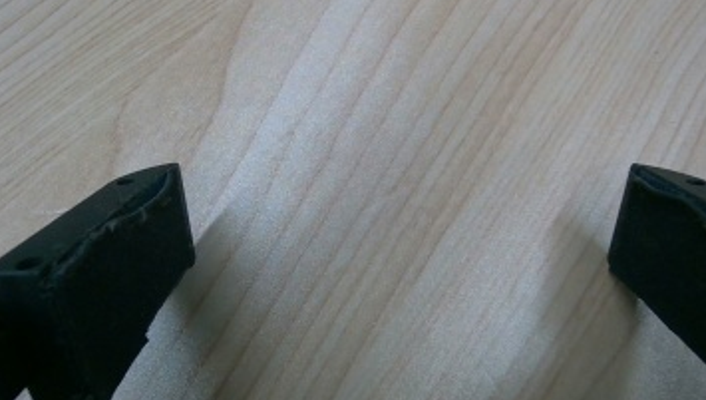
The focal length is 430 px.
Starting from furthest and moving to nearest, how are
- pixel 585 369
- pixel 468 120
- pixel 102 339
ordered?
pixel 468 120
pixel 585 369
pixel 102 339

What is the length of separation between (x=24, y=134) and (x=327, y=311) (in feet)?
0.289

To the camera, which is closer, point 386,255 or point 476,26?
point 386,255

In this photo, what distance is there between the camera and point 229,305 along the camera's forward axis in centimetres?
9.3

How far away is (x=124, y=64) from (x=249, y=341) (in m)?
0.081

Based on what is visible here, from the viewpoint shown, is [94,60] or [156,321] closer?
[156,321]

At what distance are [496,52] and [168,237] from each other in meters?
0.094

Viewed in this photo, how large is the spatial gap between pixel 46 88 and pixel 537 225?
0.129 meters

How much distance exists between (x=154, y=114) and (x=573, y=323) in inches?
4.34

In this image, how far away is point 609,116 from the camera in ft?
0.352

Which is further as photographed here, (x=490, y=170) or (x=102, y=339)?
(x=490, y=170)

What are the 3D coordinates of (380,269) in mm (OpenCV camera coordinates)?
(6, 15, 95)

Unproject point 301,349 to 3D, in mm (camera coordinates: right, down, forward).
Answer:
(-10, 30, 89)

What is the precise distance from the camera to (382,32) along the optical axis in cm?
11.9

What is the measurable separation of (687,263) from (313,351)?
0.226 ft

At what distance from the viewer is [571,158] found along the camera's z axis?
0.103m

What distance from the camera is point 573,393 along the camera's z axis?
84mm

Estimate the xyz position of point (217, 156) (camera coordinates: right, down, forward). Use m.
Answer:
(-0.033, -0.011, 0.106)

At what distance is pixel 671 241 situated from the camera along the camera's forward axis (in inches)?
2.75

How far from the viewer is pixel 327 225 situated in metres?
0.099

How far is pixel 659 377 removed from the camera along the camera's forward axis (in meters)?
0.085

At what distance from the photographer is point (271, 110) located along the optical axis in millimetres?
110

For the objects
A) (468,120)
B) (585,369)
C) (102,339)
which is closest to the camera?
(102,339)
